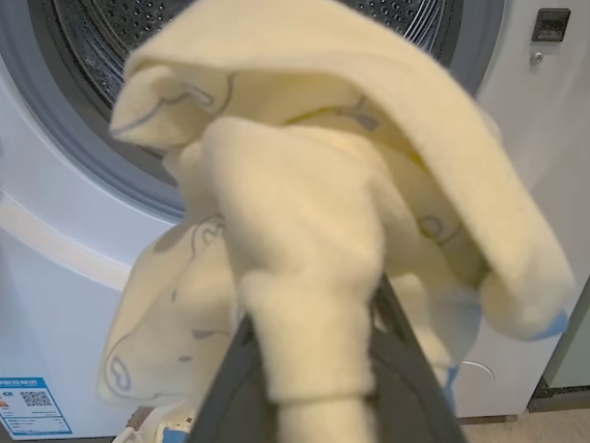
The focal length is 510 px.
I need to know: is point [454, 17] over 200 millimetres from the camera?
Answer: Yes.
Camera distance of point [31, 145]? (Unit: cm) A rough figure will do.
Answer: 38 centimetres.
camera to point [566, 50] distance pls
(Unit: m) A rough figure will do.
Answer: 0.33 metres.
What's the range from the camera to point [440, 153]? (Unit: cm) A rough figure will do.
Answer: 8 centimetres.
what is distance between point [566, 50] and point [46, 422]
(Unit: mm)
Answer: 623 millimetres.
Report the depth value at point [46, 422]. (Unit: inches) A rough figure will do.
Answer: 23 inches.
